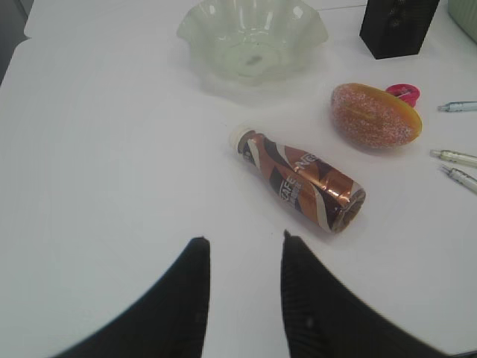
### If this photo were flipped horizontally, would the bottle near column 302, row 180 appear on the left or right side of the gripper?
Left

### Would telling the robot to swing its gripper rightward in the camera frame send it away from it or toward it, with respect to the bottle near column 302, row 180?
Toward it

